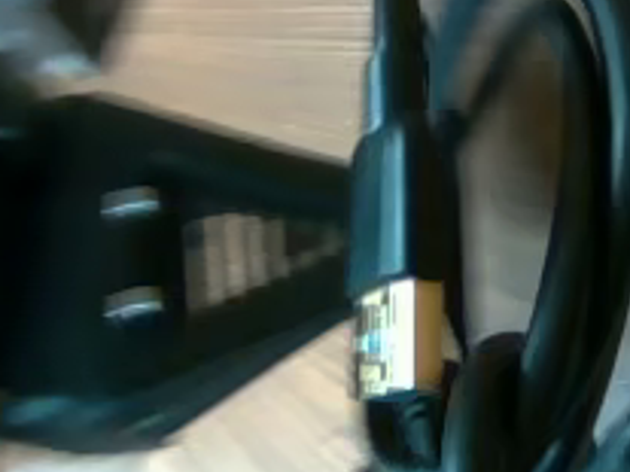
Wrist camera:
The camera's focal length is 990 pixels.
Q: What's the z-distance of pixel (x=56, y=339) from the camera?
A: Around 19.3 centimetres.
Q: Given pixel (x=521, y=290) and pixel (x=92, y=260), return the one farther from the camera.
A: Pixel (x=521, y=290).
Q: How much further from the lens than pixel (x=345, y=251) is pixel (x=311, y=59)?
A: Around 13.2 centimetres.
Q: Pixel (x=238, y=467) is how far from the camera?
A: Around 42.8 centimetres.
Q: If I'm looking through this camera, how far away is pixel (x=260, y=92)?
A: Around 37.7 centimetres.
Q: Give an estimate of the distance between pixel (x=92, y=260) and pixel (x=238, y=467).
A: Around 25.0 centimetres.
